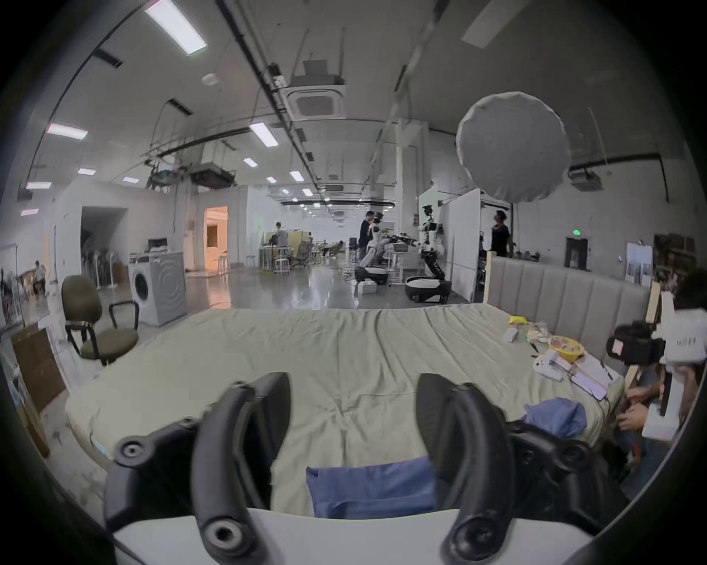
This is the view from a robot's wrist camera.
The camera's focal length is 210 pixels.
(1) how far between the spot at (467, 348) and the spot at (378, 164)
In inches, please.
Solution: 302.9
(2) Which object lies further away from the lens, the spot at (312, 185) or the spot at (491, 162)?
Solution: spot at (312, 185)
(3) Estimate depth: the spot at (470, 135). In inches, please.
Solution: 39.2
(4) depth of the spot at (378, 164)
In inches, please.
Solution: 270.4
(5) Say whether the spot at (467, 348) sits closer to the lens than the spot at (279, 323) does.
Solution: yes
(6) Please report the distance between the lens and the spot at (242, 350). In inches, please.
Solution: 27.7
